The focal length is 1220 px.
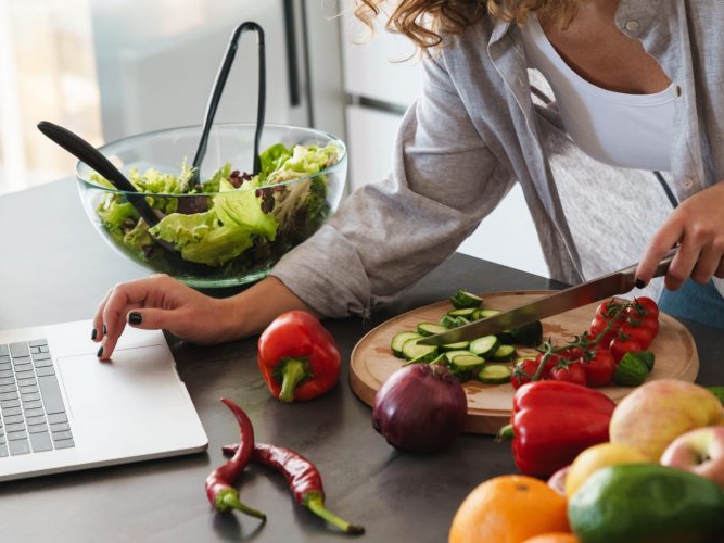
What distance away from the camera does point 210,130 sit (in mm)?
1676

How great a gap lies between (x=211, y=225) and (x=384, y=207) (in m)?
0.22

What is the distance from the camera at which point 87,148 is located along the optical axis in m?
1.47

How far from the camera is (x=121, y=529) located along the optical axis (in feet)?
3.35

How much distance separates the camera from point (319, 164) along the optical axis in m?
1.59

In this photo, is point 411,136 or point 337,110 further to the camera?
point 337,110

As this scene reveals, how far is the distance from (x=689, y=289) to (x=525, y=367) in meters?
0.48

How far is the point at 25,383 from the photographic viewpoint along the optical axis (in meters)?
1.30

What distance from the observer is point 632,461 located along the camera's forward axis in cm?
73

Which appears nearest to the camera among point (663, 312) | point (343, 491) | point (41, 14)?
point (343, 491)

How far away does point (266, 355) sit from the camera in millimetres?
1232

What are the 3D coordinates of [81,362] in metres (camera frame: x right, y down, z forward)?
(-0.31, 0.10, 1.34)

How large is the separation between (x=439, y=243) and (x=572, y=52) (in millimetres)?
288

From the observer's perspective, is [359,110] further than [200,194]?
Yes

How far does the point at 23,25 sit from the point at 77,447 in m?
2.20

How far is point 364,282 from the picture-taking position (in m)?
1.43

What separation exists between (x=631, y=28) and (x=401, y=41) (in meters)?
2.02

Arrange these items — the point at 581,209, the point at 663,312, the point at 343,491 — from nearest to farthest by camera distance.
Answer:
the point at 343,491 → the point at 663,312 → the point at 581,209

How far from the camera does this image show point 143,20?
129 inches

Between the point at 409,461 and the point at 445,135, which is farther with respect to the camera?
the point at 445,135

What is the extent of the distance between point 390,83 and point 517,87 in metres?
2.05

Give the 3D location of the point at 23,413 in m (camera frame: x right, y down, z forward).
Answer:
(-0.34, 0.14, 1.23)

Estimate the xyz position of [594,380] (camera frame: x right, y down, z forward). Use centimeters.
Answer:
(22, 10, 116)
